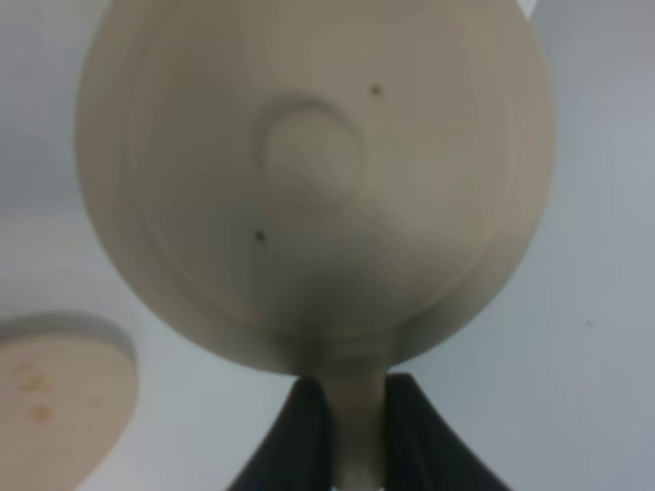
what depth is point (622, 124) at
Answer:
About 14.0 inches
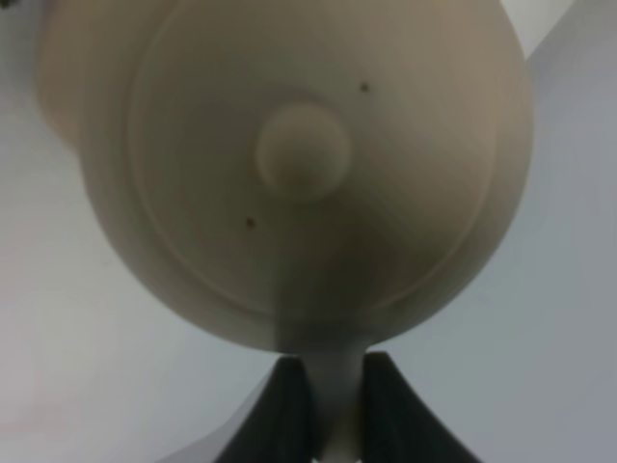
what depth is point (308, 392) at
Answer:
About 4.2 inches
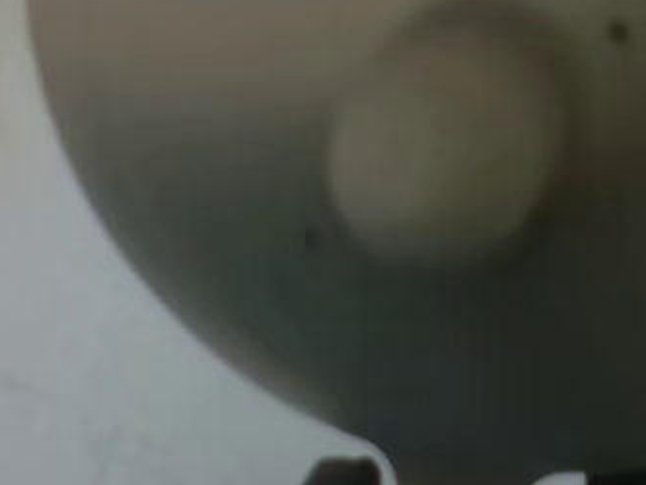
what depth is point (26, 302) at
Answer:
About 7.4 inches
